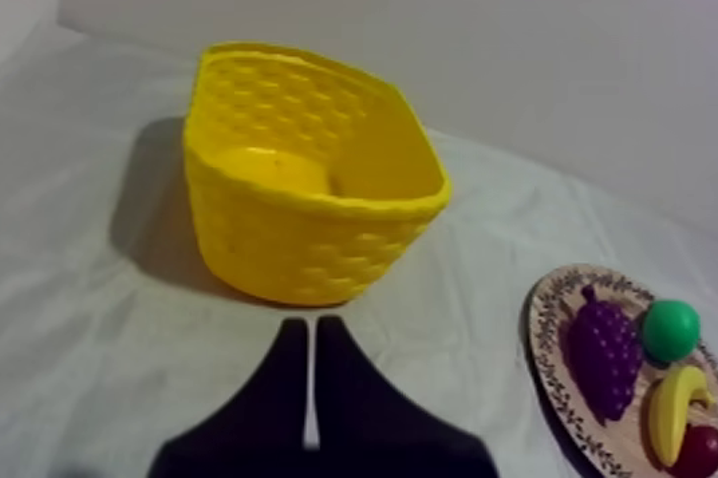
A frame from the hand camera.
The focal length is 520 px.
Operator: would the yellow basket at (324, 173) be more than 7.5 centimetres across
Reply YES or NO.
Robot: YES
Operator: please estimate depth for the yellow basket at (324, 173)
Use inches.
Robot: 20.9 inches
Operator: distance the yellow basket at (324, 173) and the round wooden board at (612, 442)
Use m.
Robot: 0.380 metres
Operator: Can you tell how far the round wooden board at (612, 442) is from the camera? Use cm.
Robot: 34.6 centimetres
